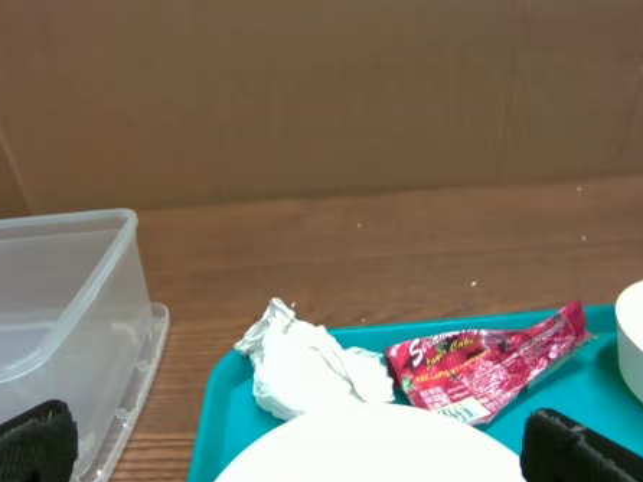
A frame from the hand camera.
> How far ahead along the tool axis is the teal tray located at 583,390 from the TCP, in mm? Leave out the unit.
162
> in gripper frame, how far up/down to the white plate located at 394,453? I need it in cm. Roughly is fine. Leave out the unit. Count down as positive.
14
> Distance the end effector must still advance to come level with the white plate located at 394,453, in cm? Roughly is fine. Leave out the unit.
11
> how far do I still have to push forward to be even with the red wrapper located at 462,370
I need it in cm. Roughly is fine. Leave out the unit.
17
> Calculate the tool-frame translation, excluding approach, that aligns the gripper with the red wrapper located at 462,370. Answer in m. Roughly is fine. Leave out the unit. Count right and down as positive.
0.10, 0.12
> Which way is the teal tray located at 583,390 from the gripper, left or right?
right
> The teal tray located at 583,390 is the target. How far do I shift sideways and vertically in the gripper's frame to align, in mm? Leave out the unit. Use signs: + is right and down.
182, 134
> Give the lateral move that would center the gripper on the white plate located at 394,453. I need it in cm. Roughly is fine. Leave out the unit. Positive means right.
5
